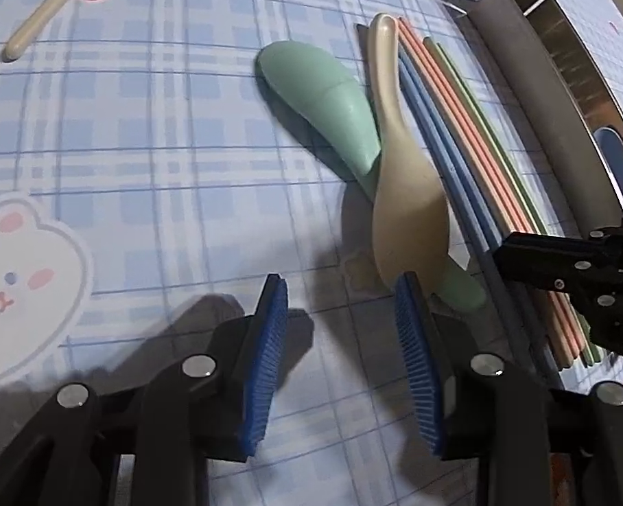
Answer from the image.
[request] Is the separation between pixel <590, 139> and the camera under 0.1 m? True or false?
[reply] false
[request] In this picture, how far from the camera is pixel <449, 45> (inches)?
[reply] 9.4
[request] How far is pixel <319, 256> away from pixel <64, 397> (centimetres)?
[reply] 11.1
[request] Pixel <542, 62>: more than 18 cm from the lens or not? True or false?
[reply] true
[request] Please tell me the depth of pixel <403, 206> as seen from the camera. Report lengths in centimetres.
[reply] 16.1
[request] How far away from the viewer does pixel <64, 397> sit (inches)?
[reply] 2.7
